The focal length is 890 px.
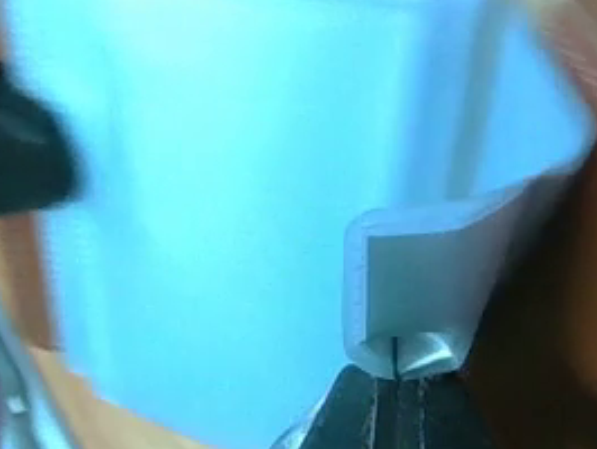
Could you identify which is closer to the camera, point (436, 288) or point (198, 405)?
point (436, 288)

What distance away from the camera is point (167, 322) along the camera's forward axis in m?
0.151

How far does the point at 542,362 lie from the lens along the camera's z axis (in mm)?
122

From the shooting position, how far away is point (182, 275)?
14.2 centimetres

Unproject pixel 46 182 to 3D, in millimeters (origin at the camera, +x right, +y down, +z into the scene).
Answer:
(-39, -7, 141)

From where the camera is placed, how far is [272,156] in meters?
0.122

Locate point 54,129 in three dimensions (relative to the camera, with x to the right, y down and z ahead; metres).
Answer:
(-0.037, -0.015, 0.137)

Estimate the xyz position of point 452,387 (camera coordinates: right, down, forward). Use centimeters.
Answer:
(1.4, 1.5, 8.4)

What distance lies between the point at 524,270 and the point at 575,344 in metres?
0.012

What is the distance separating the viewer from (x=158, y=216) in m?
0.137

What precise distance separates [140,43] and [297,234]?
0.035 metres

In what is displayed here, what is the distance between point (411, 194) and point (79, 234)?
60mm

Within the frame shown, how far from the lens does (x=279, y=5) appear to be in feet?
0.357

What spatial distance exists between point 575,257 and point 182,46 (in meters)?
0.058

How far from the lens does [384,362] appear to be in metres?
0.097

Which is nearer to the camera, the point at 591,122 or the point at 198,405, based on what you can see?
the point at 591,122

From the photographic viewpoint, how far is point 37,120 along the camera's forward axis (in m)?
0.136

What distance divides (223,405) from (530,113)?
78mm

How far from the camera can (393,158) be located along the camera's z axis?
118mm

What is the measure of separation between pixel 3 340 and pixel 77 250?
0.246m
